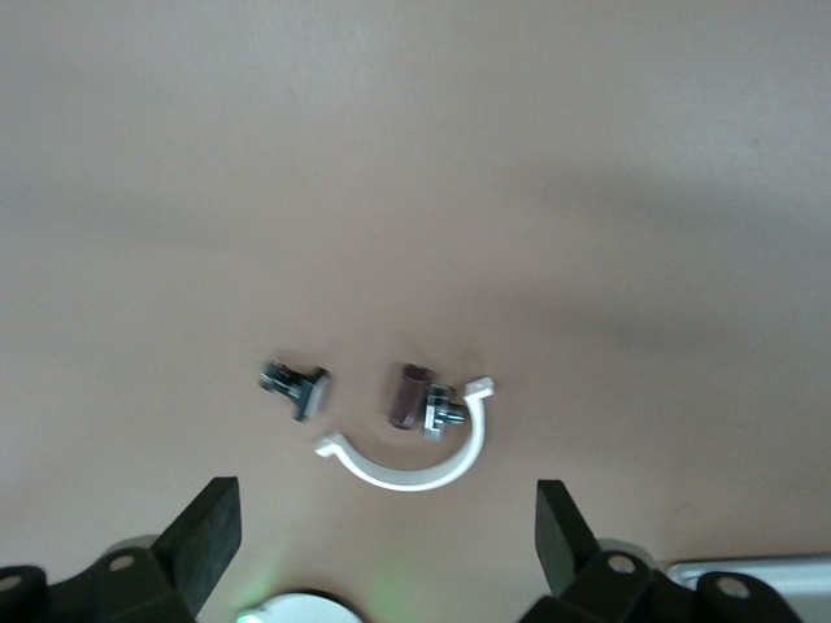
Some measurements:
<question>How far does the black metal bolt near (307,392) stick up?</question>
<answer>0.03m</answer>
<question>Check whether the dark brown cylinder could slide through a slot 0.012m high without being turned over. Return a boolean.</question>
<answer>False</answer>
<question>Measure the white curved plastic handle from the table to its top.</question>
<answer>0.02m</answer>
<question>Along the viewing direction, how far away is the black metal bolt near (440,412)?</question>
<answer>0.51m</answer>
